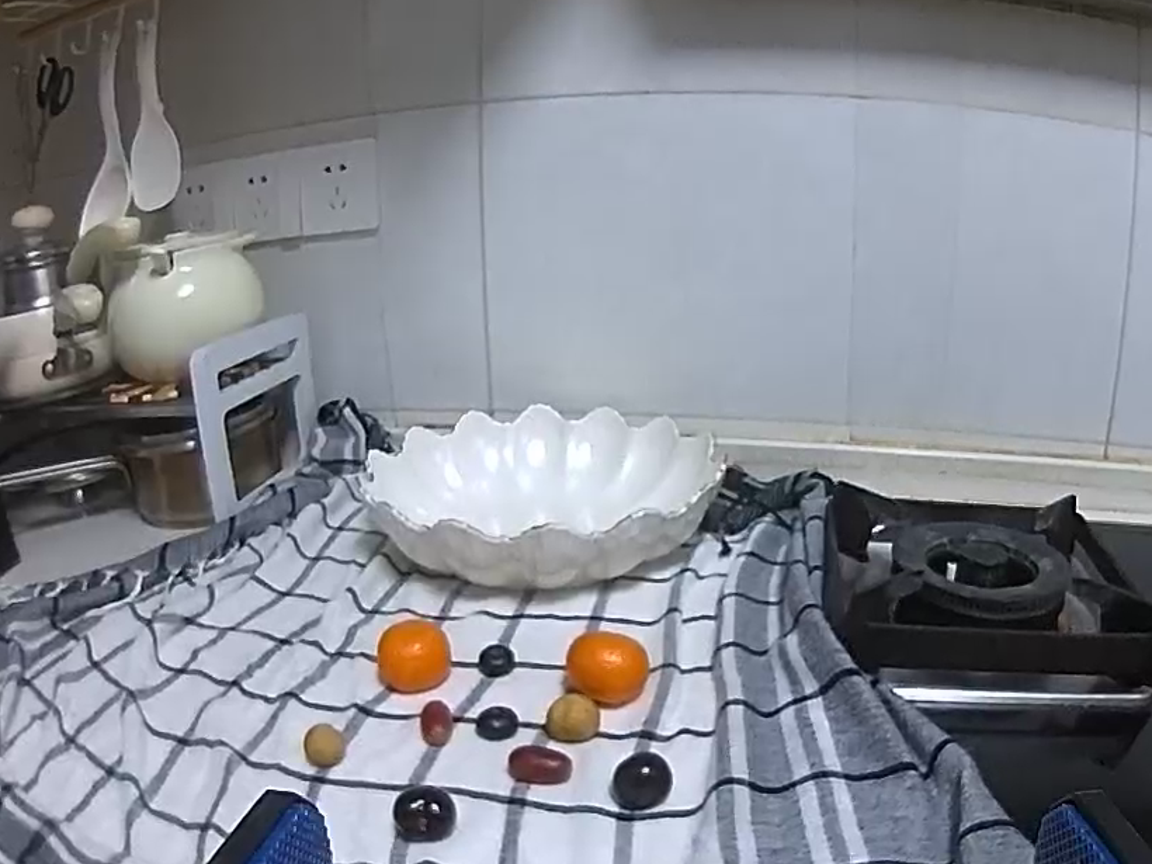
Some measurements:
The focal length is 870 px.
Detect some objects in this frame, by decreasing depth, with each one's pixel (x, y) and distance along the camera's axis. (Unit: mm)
- white scalloped bowl: [538, 499]; 746 mm
- white ladle: [107, 200]; 655 mm
- white ladle: [155, 156]; 640 mm
- orange fruit: [413, 656]; 477 mm
- orange fruit: [611, 669]; 465 mm
- small brown fruit: [573, 718]; 441 mm
- red date: [544, 766]; 413 mm
- small brown fruit: [323, 745]; 413 mm

